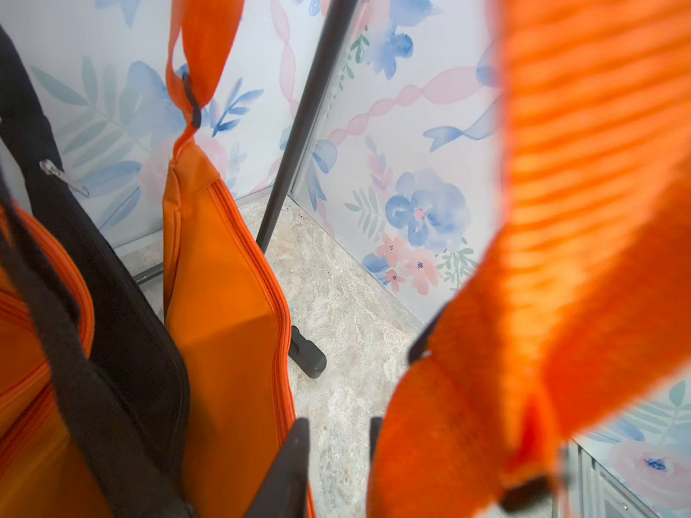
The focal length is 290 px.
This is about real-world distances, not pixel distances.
The distance of point (258,134) from point (365,149) is about 194 mm.
A straight line from point (68,164) to point (106,126) would be 54 mm long.
Measured from the camera, point (390,178) is 546 mm away.
From the lens, point (365,149) is about 551 mm away.
The distance between the lens and point (258,134) is 503 mm.
The depth of point (140,319) is 231 mm.
The range from the camera to point (68,164) is 304 mm.
distance from point (460,149) to point (390,178) is roughly 131 mm
